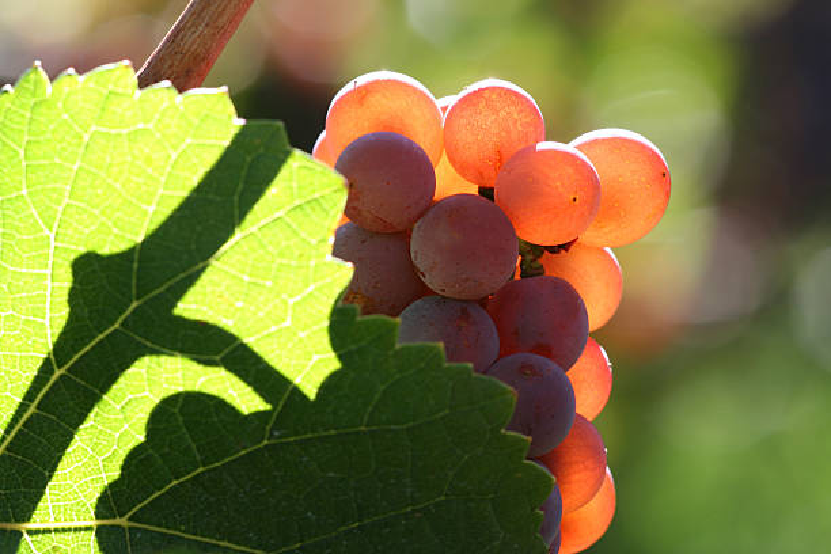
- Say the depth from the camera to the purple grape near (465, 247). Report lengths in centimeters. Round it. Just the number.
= 14
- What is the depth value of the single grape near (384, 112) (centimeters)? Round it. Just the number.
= 15
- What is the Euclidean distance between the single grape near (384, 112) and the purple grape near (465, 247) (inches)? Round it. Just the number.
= 1
